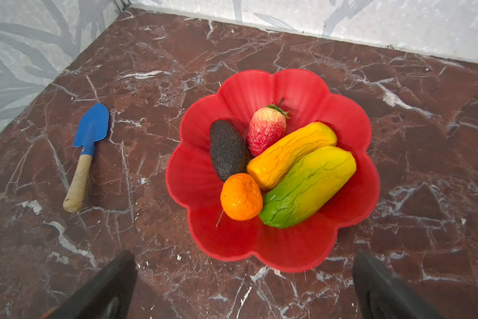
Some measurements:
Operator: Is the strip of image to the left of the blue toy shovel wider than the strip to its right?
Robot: No
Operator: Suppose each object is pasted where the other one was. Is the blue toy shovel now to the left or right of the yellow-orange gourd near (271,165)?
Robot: Right
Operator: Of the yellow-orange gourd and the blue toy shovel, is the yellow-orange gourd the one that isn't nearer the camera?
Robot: No
